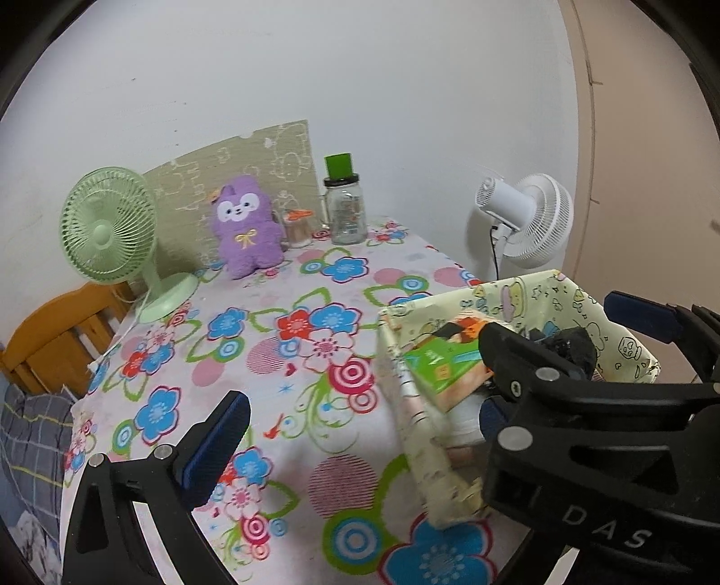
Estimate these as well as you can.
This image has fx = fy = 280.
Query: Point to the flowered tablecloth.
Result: (288, 278)
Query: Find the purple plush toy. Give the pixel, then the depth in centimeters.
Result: (247, 229), 48.9 cm
